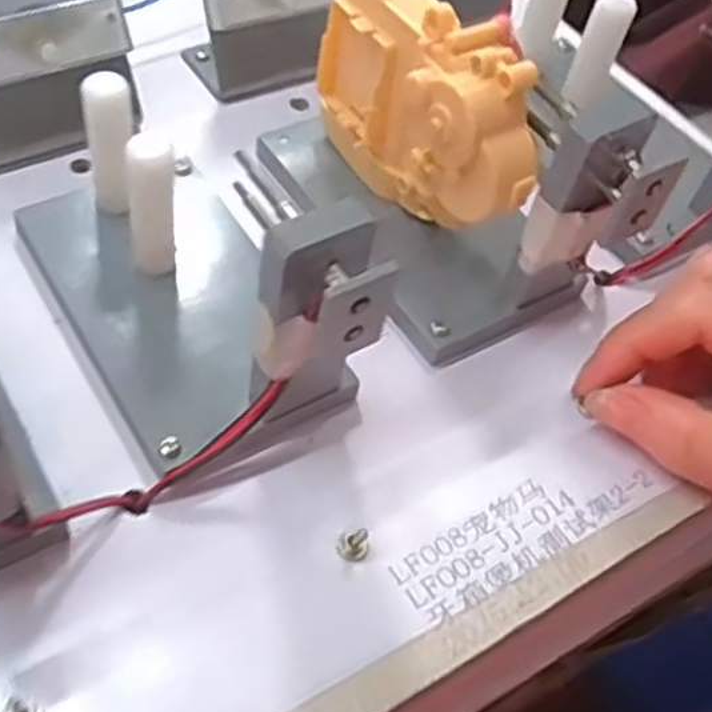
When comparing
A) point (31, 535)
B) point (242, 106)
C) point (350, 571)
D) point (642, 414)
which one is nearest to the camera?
point (31, 535)

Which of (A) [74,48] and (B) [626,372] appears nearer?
(B) [626,372]

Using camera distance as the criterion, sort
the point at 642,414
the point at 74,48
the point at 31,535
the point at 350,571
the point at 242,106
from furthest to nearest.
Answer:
the point at 242,106
the point at 74,48
the point at 642,414
the point at 350,571
the point at 31,535

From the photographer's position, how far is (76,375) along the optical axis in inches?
10.61

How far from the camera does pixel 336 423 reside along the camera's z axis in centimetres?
27.4

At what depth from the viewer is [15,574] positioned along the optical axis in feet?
0.738

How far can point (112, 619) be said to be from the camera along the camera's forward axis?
0.226 metres

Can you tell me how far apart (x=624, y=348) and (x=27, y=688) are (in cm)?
20.1

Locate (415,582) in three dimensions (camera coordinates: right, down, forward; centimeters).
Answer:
(1.7, 6.4, 24.6)

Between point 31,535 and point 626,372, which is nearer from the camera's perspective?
point 31,535

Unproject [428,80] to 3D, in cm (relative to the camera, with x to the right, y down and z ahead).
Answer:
(2.2, -8.5, 26.8)

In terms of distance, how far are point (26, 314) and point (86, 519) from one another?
0.079 m

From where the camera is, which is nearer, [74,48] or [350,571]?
[350,571]

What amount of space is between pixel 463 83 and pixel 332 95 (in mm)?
78

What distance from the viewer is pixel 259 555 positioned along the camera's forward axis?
9.59 inches

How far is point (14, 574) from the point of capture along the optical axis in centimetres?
22.5

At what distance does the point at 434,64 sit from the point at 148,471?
15.3 centimetres

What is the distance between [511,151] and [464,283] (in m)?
0.056

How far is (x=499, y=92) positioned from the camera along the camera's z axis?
26.3cm

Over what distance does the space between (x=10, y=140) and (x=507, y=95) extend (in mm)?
182

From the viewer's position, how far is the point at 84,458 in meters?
0.251

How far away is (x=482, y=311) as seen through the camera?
0.301 meters

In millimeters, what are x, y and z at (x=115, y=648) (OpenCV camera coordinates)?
(-63, 77, 222)
